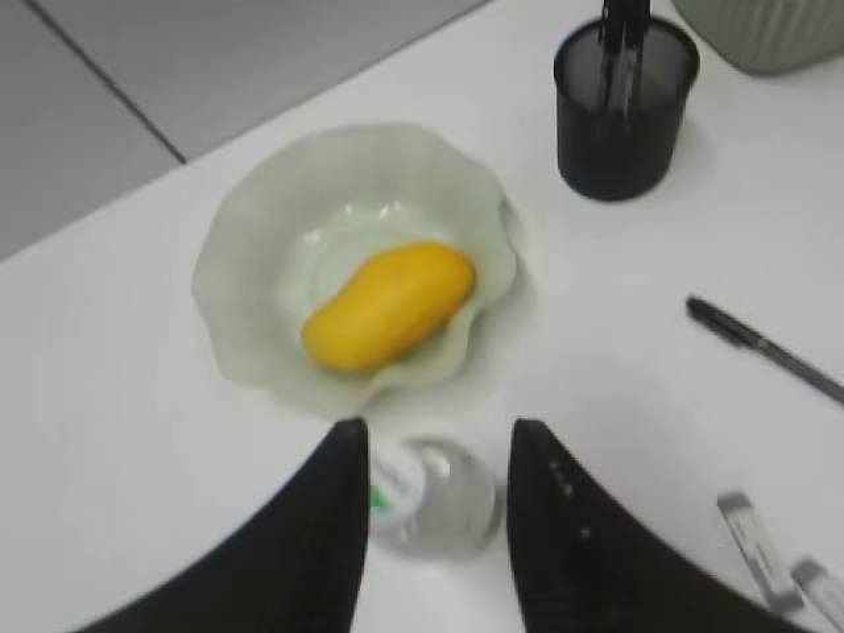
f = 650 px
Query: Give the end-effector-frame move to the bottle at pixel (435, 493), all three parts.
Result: right 0.2 centimeters / down 8.7 centimeters / forward 10.2 centimeters
